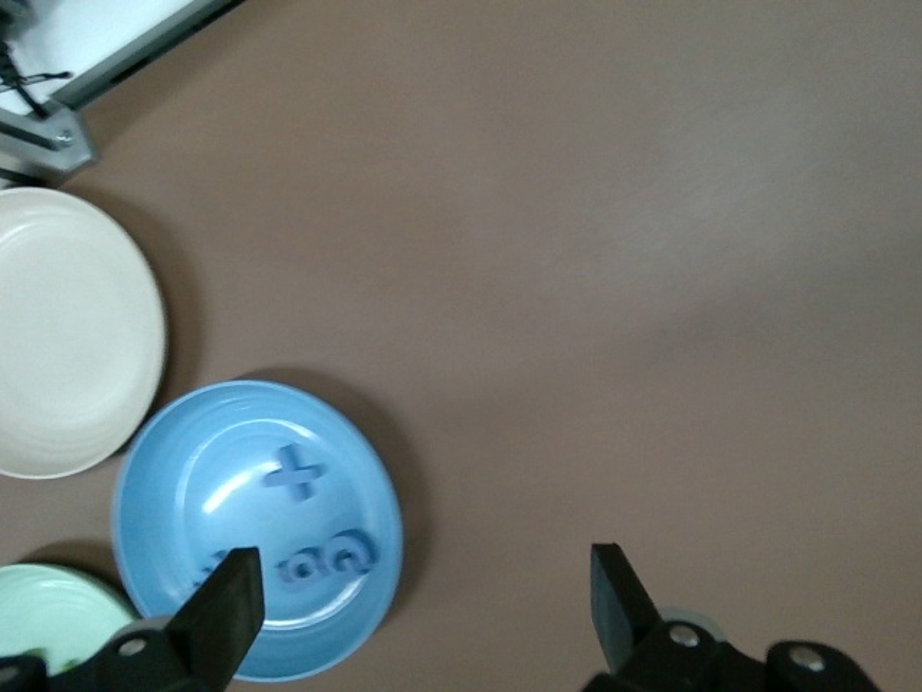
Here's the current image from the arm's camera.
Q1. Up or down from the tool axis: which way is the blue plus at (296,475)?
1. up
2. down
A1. 2.

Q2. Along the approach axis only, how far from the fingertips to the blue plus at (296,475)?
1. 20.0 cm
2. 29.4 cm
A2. 1.

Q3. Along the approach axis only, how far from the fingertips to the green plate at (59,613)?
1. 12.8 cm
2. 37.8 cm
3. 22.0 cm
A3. 3.

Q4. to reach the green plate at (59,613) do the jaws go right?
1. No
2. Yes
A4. 1.

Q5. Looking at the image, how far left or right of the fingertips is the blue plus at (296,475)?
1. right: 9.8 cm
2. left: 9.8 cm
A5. 2.

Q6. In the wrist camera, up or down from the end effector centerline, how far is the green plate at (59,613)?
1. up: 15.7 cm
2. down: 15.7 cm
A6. 2.

